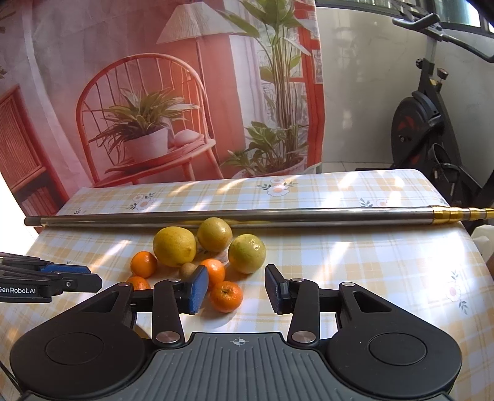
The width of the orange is 37mm.
